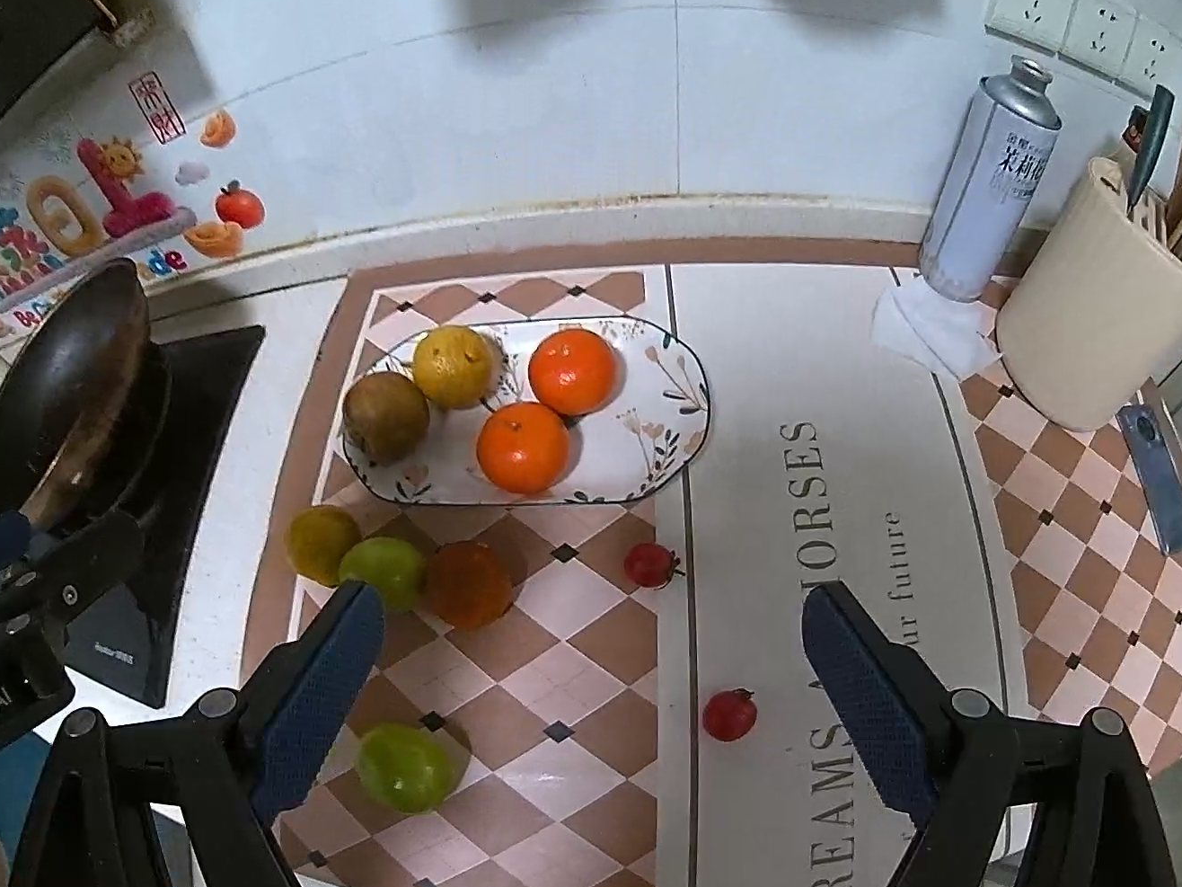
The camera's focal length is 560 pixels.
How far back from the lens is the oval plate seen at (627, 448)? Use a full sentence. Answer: The oval plate seen at (627, 448) has a depth from the camera of 40.1 centimetres.
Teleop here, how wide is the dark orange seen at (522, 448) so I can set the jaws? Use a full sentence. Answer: Edge to edge, the dark orange seen at (522, 448) spans 6.1 centimetres.
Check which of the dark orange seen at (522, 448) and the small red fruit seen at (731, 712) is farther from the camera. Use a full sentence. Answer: In this photo, of the dark orange seen at (522, 448) and the small red fruit seen at (731, 712), the more distant one is the dark orange.
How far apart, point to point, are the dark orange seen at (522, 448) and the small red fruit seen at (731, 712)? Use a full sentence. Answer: The real-world distance between the dark orange seen at (522, 448) and the small red fruit seen at (731, 712) is approximately 20.9 centimetres.
